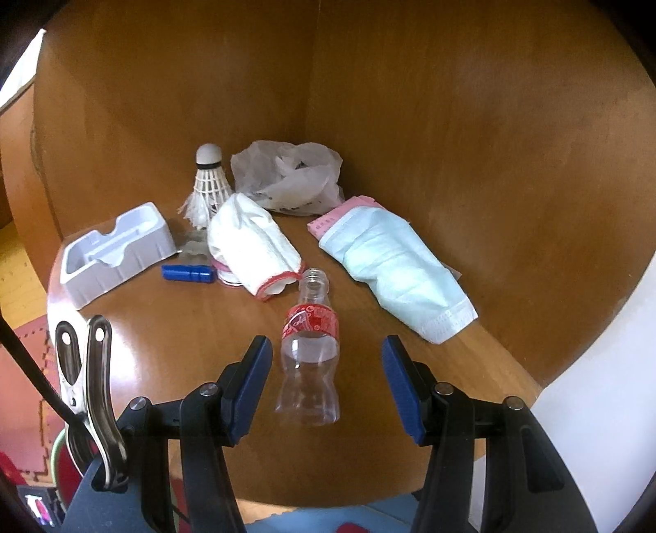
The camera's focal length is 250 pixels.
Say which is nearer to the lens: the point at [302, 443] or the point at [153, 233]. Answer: point at [302, 443]
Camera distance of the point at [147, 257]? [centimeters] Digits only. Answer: 17.2
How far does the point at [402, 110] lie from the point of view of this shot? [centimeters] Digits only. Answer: 18.1
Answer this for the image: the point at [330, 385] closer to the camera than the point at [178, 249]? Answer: Yes
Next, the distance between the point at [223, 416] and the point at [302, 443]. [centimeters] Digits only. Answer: 5.7
